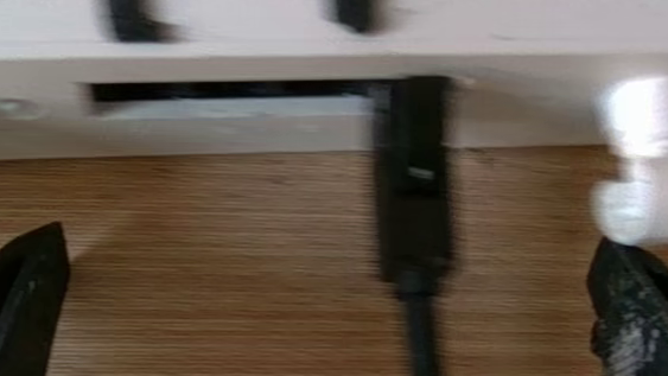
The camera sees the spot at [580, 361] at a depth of 137 mm.
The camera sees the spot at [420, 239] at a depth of 106 mm.
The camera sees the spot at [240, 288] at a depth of 130 mm.
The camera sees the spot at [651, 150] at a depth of 125 mm.
